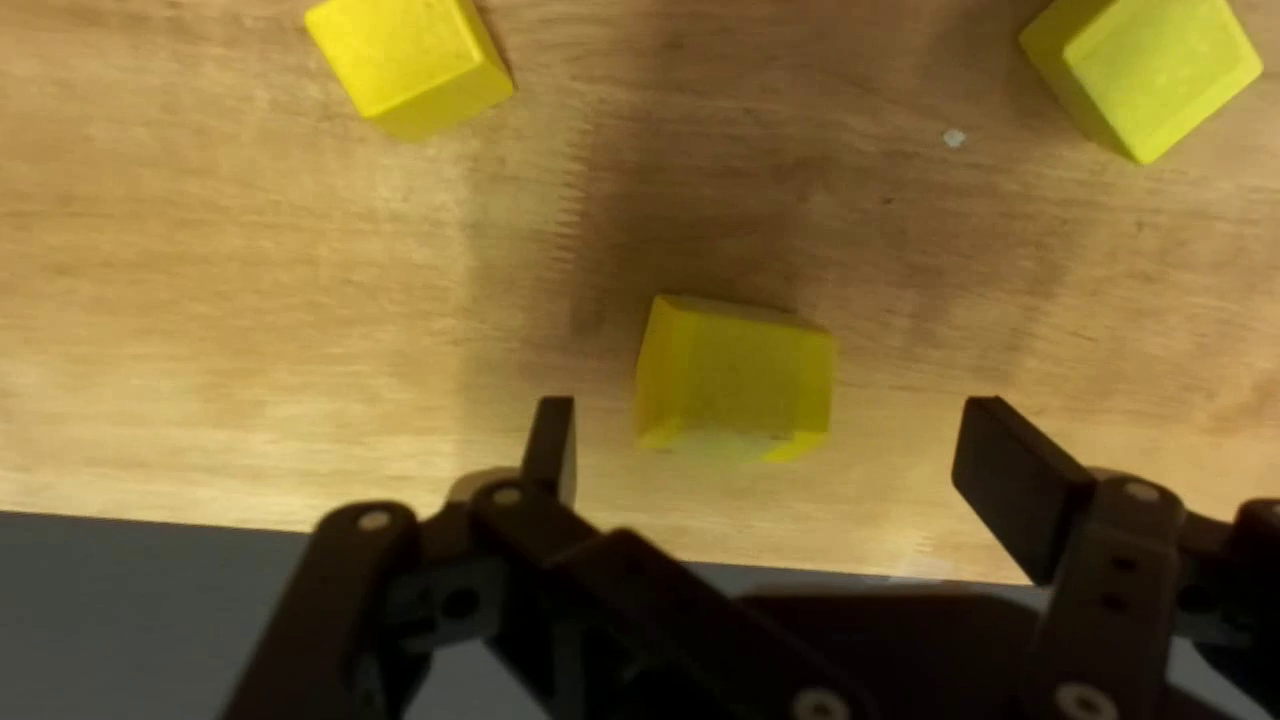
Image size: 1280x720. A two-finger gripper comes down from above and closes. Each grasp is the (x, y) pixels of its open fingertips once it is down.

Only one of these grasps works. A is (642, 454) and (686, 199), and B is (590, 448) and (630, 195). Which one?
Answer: A

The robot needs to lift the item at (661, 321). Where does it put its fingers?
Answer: [[565, 328], [887, 276]]

